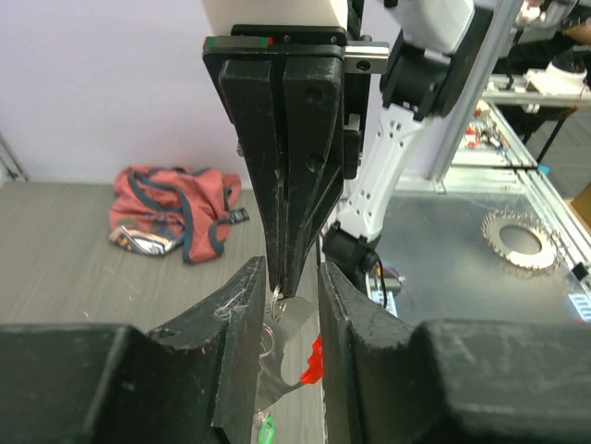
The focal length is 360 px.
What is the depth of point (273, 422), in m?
0.506
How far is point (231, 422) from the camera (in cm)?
7.8
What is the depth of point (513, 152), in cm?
98.2
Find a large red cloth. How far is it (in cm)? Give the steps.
Position in the image: (164, 205)
Edge pixels: (117, 199), (229, 221)
Span in pixels = √((229 − 117)² + (221 − 199)²) = 114 px
True span ≈ 23.1 cm
Distance from the camera = focal length × true span ÷ span in pixels = 360 × 23.1 ÷ 114 = 72.9 cm
